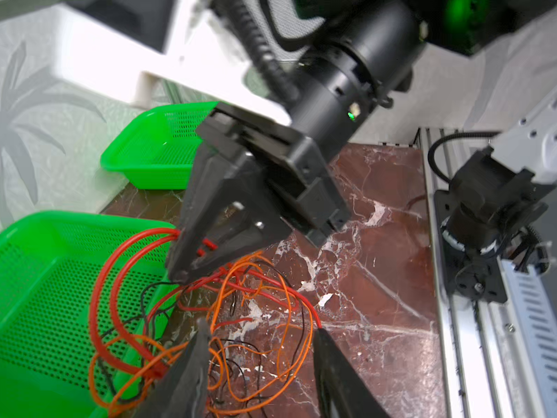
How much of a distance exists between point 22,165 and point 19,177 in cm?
2.2

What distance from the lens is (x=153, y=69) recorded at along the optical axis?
0.079 meters

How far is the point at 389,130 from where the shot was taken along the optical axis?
0.651 m

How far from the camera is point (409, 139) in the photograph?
0.654 meters

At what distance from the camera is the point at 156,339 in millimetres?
341

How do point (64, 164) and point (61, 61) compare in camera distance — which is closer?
point (61, 61)

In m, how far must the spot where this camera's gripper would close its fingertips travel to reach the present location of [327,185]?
0.071

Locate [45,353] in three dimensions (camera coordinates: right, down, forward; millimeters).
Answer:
(-371, 214, 346)

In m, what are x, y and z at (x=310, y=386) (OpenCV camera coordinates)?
(0.039, 0.213, 0.306)

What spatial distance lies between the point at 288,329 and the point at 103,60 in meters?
0.356

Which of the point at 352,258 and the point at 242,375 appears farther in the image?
the point at 352,258

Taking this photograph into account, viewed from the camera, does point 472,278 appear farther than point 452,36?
Yes

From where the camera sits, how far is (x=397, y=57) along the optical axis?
13.8cm

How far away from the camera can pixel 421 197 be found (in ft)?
1.593

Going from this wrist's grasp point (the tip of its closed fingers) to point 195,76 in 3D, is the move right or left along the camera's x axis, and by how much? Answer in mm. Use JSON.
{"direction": "left", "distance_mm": 24}

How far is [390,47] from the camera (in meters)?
0.134

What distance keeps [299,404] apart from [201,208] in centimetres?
29.3

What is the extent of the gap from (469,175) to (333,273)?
0.740 ft

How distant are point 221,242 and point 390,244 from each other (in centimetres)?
35.8

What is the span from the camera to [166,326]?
36.3 centimetres

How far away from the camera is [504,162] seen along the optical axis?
0.974ft

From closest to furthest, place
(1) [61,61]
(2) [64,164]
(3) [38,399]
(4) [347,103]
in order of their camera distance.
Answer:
(1) [61,61], (4) [347,103], (3) [38,399], (2) [64,164]

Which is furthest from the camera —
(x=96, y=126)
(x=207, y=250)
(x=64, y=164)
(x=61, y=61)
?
(x=96, y=126)

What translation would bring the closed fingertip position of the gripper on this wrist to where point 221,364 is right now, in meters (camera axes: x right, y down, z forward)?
(-0.072, 0.152, 0.228)

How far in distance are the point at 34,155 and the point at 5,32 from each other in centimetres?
20.1

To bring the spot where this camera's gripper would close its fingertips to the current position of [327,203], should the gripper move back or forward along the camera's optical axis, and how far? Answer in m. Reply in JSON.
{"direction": "forward", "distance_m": 0.027}

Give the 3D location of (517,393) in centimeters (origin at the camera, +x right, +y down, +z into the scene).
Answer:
(27.2, 19.8, 29.0)
